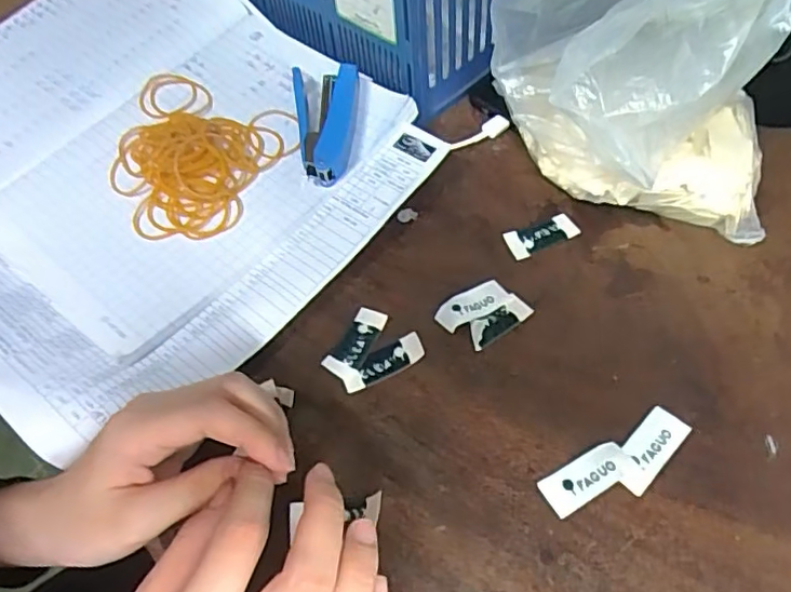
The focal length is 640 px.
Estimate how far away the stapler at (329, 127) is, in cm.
42.4
